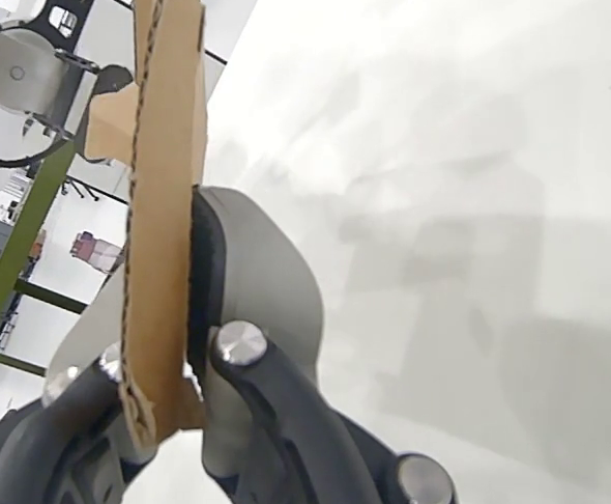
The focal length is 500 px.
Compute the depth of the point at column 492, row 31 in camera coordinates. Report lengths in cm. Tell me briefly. The distance from the camera to the point at column 492, row 31 is 26.8 centimetres.
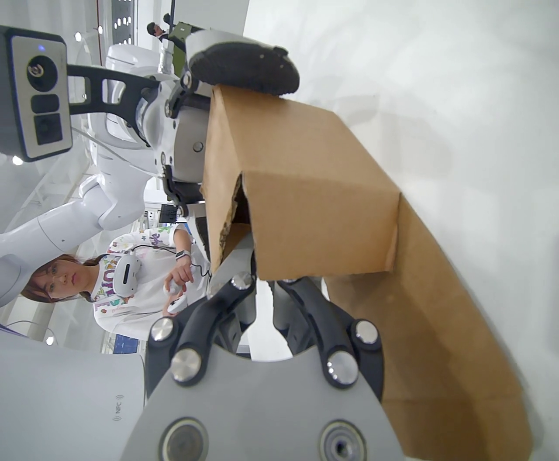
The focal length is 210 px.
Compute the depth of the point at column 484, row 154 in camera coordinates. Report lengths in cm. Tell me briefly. The distance from the camera to the point at column 484, row 154 is 6.5 centimetres.
